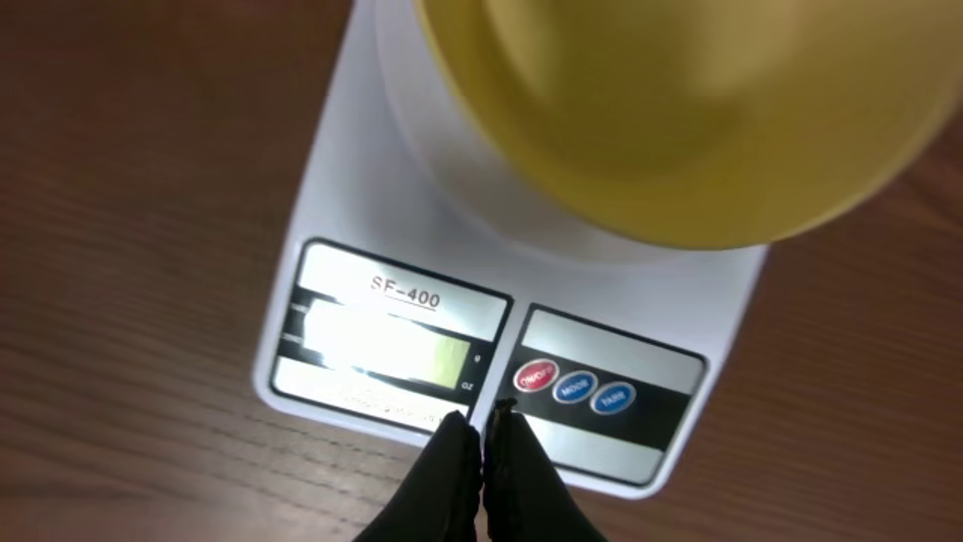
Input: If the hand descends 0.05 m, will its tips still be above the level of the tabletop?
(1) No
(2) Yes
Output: 2
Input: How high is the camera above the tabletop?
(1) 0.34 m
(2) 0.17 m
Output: 2
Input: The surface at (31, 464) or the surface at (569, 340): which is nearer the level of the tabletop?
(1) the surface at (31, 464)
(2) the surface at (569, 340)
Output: 1
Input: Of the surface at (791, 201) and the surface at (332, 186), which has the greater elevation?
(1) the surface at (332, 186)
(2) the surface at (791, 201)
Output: 2
